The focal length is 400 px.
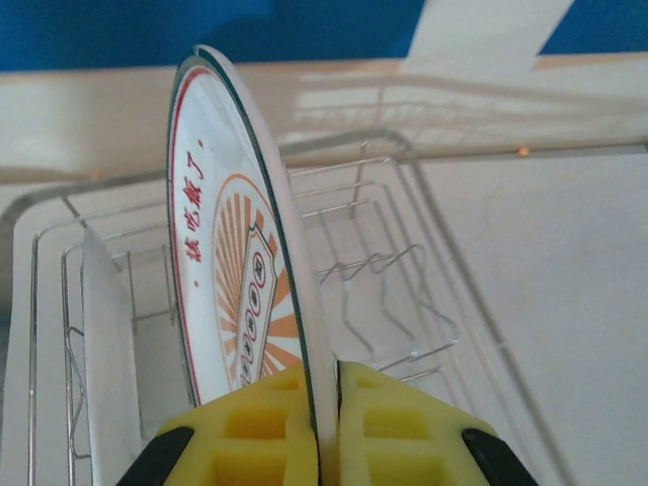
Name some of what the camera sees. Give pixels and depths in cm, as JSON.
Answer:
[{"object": "orange sunburst plate", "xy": [228, 273], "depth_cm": 17.0}]

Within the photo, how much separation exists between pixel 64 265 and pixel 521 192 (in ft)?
1.569

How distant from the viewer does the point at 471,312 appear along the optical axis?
38.2 centimetres

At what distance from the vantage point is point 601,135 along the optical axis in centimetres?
48.9

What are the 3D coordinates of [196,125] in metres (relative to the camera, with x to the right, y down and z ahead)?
(-0.047, -0.044, 0.149)

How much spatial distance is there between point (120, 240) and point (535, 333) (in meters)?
0.408

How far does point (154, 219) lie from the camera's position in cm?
39.6

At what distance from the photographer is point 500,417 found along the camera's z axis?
34.2 centimetres

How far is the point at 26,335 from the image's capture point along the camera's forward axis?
1.110ft

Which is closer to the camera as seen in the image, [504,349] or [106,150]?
[504,349]

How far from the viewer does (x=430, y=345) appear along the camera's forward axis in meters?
0.364

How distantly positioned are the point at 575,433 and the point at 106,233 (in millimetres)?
466

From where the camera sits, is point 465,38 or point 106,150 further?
point 106,150

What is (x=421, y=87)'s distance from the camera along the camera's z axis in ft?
1.237

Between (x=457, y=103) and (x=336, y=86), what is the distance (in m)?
0.131

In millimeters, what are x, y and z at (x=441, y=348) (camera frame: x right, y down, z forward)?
(109, 96, 359)

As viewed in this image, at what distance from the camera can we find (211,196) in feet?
0.554

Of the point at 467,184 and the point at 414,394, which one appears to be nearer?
the point at 414,394
